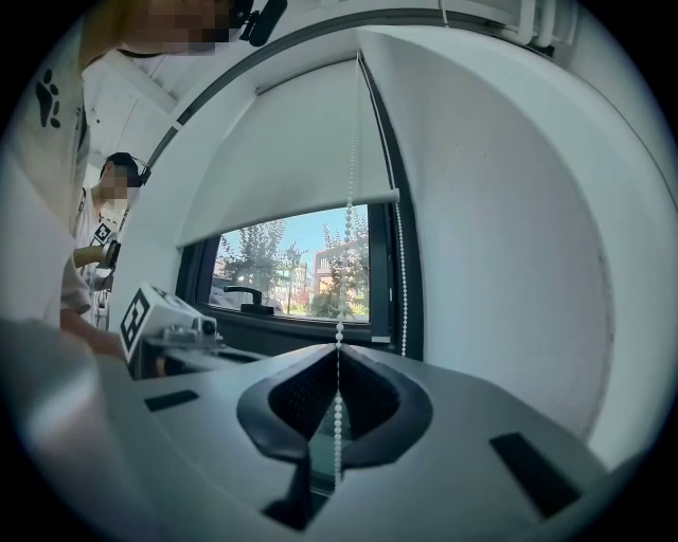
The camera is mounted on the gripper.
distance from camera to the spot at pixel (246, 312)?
38.1 cm

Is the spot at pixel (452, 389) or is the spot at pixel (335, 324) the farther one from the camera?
The spot at pixel (335, 324)

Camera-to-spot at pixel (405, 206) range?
25.5 cm

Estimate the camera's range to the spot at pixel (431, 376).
6.0 cm

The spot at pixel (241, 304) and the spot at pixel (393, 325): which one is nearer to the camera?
The spot at pixel (393, 325)

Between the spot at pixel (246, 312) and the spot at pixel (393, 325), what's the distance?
36.1 cm

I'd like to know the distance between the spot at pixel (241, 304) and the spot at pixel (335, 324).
29.6 cm

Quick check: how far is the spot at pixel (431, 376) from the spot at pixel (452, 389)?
1.2 cm

